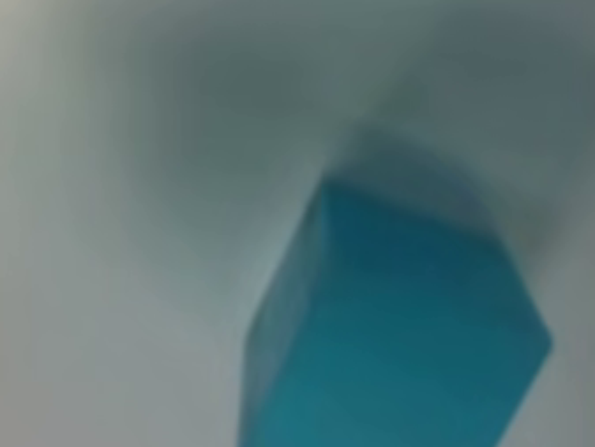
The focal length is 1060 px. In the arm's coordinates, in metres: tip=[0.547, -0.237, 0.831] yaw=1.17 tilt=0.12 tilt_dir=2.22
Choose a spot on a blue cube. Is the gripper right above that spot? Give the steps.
Blue cube: at (398, 348)
Spot straight below the gripper: (328, 247)
Offset right in the image ≈ 0.010 m
Offset up in the image ≈ -0.013 m
Image right, in the arm's axes = (cos(yaw), sin(yaw)) = (cos(1.17), sin(1.17)) = (0.390, 0.921)
Image up, in the arm's axes = (-sin(yaw), cos(yaw)) = (-0.921, 0.390)
Move = offset right × image right + offset up × image up = 0.010 × (0.390, 0.921) + (-0.013) × (-0.921, 0.390) = (0.016, 0.004) m
Target = tip + move = (0.547, -0.237) + (0.016, 0.004) = (0.563, -0.233) m
Length of the move = √(0.016² + 0.004²) = 0.016 m
Lined up (within 0.02 m)? 0.016 < 0.02, so yes
